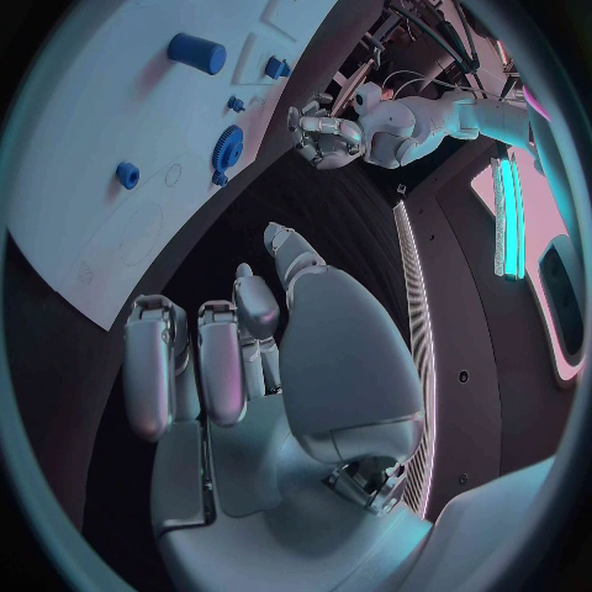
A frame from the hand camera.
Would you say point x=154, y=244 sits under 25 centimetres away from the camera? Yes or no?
yes
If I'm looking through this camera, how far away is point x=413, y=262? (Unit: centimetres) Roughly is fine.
approx. 179 centimetres
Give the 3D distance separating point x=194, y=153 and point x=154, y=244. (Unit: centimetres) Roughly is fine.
approx. 10 centimetres
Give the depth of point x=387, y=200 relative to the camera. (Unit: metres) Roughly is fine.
approx. 2.48 metres
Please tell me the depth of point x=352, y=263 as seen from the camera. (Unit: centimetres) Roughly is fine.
approx. 115 centimetres
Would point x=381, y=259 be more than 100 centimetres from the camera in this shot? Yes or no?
yes
